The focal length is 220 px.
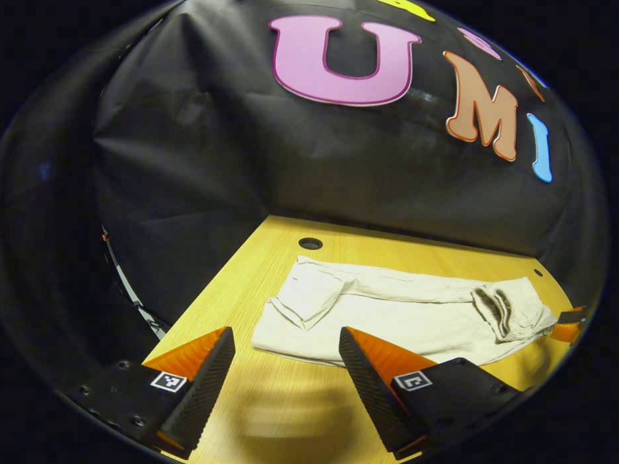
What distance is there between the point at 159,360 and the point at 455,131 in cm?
54.8

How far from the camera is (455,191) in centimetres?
40.0

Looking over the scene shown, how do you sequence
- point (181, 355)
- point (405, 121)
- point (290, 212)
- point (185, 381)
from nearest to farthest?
point (185, 381)
point (181, 355)
point (405, 121)
point (290, 212)

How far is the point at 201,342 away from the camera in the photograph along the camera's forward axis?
3.99 inches

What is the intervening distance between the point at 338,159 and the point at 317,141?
2.20 inches

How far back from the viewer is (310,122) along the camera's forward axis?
0.34 m

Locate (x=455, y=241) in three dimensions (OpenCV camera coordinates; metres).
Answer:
(0.402, 0.026, 0.486)

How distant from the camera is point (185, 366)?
0.234 ft

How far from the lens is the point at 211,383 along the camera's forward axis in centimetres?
7.1

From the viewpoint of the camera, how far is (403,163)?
1.227 feet

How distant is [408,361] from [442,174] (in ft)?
1.43

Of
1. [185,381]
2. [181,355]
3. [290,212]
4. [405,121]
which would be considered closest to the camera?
[185,381]

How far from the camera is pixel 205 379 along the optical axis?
6.5cm

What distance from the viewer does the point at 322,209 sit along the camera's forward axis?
464 millimetres

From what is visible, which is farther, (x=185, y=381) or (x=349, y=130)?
(x=349, y=130)

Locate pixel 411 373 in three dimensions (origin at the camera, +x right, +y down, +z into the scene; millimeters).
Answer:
(48, 70, 67)

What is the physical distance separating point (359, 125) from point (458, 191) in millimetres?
286

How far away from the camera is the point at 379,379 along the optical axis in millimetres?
72

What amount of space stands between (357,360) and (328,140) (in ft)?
1.24

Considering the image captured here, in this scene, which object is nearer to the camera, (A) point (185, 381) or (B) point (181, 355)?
(A) point (185, 381)

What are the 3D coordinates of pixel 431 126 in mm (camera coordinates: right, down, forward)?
(243, -232, 316)

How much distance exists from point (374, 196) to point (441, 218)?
19.1cm

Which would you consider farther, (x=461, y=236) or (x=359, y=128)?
(x=461, y=236)
